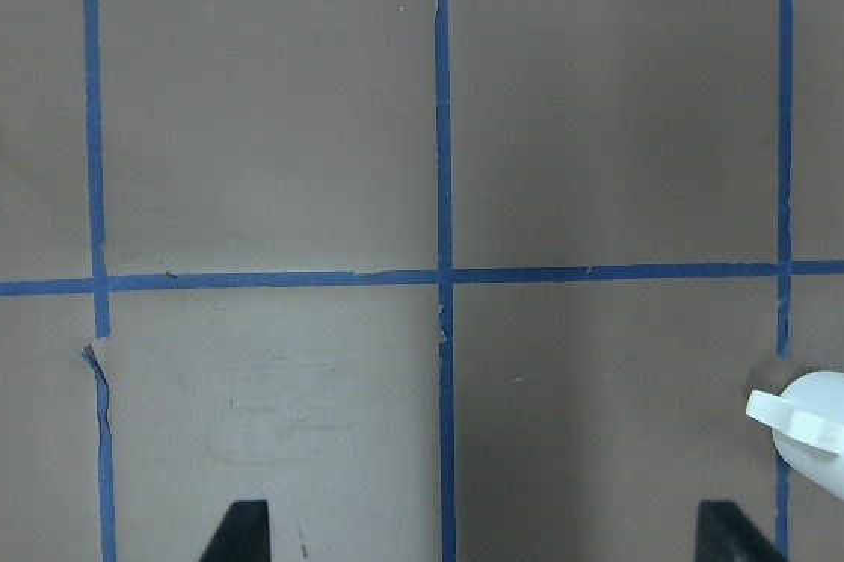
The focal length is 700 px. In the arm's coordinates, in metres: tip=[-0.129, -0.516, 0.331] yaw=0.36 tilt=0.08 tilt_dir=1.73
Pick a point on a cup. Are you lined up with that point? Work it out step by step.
Cup: at (834, 422)
Going straight down, the gripper lands at: (435, 334)
Error right in the image ≈ 0.237 m
Error up in the image ≈ -0.046 m
Image right, in the arm's axes = (cos(yaw), sin(yaw)) = (cos(0.36), sin(0.36)) = (0.936, 0.352)
Image up, in the arm's axes = (-sin(yaw), cos(yaw)) = (-0.352, 0.936)
Move = error right × image right + error up × image up = 0.237 × (0.936, 0.352) + (-0.046) × (-0.352, 0.936) = (0.238, 0.040) m
Goal = tip + move = (-0.129, -0.516) + (0.238, 0.040) = (0.109, -0.476) m
Distance to move = √(0.238² + 0.040²) = 0.241 m
Lined up (within 0.02 m)? 0.241 ≥ 0.02, so no
